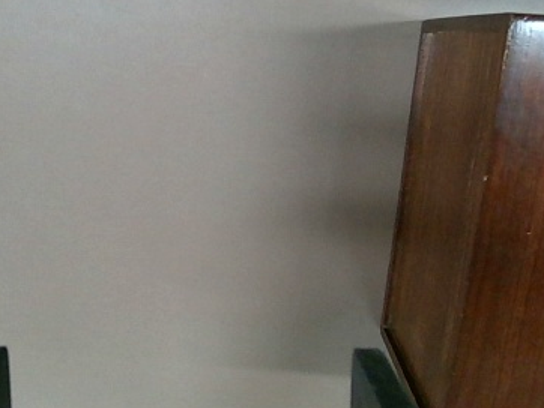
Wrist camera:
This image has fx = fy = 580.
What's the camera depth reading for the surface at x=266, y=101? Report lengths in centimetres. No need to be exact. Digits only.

61

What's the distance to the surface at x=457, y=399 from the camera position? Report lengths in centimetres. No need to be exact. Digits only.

47

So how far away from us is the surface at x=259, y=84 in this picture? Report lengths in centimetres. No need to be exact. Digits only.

61

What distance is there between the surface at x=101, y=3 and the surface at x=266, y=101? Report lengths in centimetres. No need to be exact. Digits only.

20

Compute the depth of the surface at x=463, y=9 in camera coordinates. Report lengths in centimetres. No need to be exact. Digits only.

59

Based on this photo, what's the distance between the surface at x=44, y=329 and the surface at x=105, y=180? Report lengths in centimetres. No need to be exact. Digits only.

20

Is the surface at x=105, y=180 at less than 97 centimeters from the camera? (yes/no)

Yes

